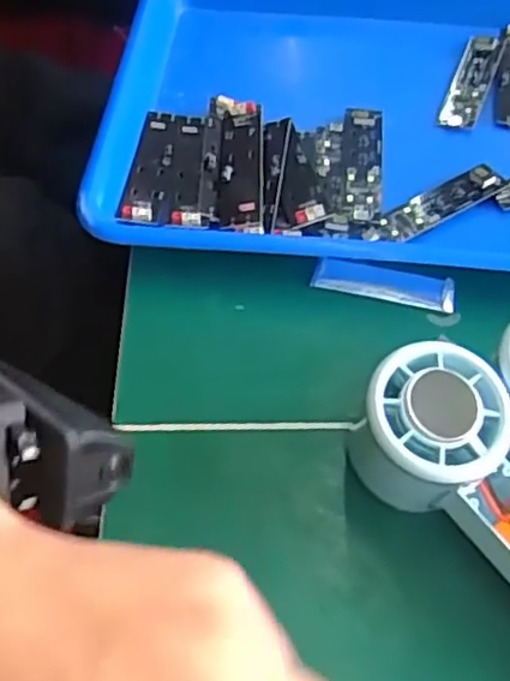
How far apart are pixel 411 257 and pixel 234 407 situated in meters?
0.124

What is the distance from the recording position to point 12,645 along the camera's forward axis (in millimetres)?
179

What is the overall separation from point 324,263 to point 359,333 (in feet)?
0.139

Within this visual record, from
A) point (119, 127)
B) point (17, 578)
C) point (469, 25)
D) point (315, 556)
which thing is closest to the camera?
point (17, 578)

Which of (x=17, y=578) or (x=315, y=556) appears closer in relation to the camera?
(x=17, y=578)

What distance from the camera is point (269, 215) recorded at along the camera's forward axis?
419mm

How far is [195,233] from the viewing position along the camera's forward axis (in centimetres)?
39.5

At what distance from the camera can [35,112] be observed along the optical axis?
0.624 meters

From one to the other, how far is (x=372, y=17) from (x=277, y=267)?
22.9 centimetres

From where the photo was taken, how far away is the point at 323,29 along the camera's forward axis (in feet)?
1.737

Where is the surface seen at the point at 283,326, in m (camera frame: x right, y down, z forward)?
(0.015, -0.008, 0.397)

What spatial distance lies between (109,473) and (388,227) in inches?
9.10

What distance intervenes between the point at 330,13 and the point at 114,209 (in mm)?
235

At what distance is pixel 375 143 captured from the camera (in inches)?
17.62

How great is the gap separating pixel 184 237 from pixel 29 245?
0.487 feet

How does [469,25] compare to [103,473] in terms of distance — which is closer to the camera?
[103,473]

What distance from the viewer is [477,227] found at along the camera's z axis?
430 mm

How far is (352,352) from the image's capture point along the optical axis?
15.25 inches

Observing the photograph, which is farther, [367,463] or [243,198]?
[243,198]

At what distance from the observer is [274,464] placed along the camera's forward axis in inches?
14.14

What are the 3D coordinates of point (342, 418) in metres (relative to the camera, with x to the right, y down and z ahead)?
(0.042, 0.036, 0.369)

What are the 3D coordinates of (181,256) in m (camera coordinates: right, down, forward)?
(-0.039, -0.046, 0.413)

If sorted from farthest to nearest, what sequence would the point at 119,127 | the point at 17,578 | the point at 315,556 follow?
1. the point at 119,127
2. the point at 315,556
3. the point at 17,578
